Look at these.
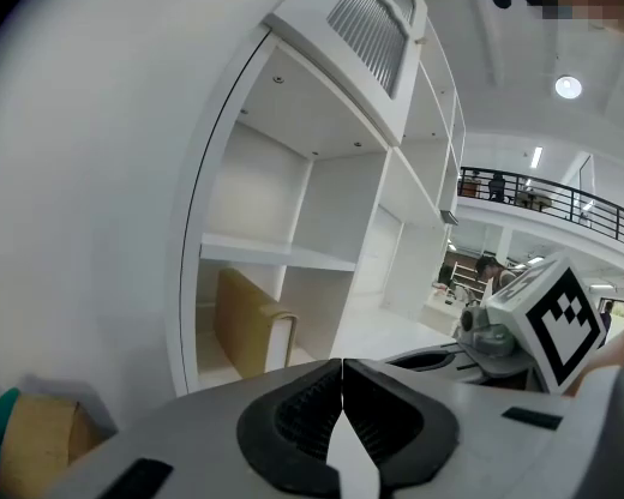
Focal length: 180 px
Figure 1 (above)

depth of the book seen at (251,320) 265 mm
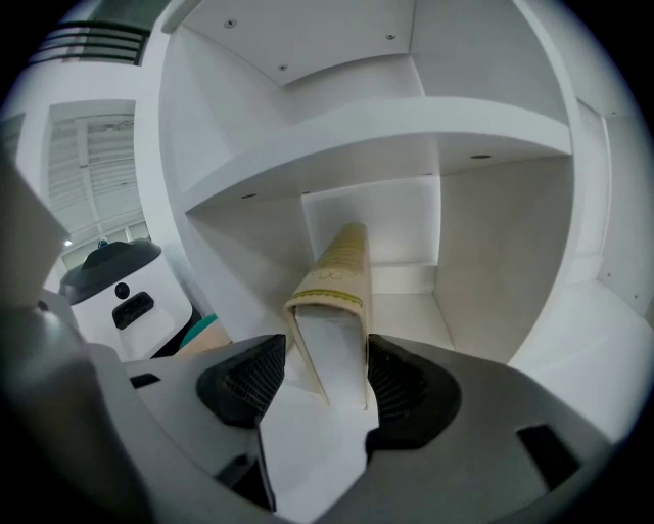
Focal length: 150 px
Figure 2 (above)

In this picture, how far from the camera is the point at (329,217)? 301 mm
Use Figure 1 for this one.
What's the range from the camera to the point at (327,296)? 376 mm
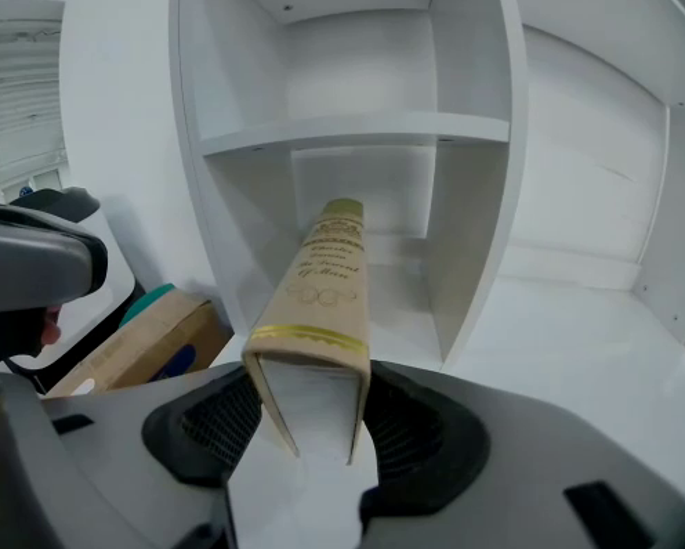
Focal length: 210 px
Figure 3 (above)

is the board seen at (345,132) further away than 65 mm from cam yep
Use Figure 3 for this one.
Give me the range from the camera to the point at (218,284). 234 mm
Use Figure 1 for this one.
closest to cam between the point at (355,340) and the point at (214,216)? the point at (214,216)
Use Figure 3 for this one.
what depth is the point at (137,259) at 624 mm
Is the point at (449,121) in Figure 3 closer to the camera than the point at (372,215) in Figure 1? yep
